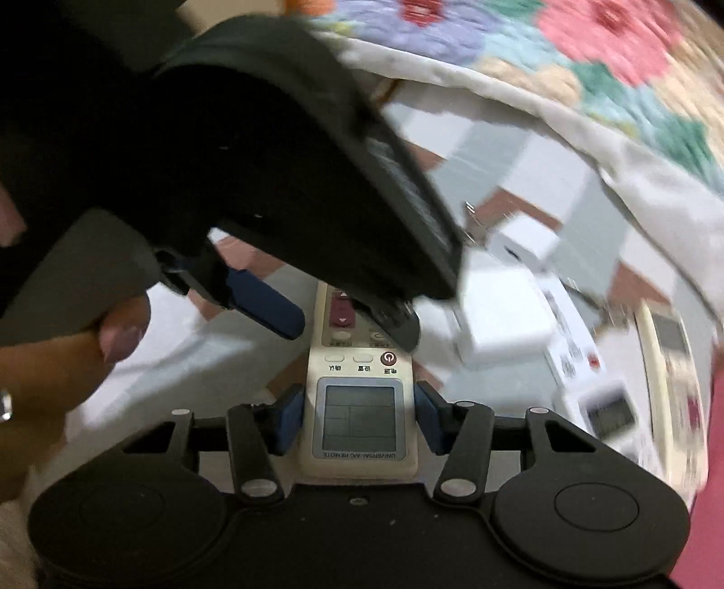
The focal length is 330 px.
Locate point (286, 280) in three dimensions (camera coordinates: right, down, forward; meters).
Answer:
(-0.050, -0.024, 0.229)

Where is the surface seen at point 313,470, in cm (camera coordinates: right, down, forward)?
(-1.8, 6.2, 12.3)

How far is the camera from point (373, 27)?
0.816 feet

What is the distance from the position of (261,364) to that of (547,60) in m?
0.360

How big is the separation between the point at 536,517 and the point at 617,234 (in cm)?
32.0

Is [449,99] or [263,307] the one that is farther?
[449,99]

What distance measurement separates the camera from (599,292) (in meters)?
0.217

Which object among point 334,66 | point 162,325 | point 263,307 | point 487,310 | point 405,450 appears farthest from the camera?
point 162,325

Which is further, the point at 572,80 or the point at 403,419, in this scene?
the point at 572,80

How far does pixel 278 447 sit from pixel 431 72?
0.344m

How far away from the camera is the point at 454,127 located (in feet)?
1.040

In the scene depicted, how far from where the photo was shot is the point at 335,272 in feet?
0.275

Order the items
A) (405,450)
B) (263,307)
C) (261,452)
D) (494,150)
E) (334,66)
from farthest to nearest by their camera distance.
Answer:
(494,150) → (263,307) → (405,450) → (261,452) → (334,66)

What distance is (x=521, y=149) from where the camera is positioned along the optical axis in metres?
0.288

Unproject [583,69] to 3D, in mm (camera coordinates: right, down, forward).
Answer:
(212, -231, 199)

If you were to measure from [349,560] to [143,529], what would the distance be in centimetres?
3.5

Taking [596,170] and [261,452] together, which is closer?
[261,452]

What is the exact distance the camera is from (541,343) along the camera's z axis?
171 millimetres

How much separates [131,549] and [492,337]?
170 millimetres

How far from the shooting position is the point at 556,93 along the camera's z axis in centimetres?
22.6

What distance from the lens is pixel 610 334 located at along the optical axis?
193 mm

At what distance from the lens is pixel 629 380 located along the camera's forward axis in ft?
0.563

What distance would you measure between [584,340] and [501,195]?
0.539 ft
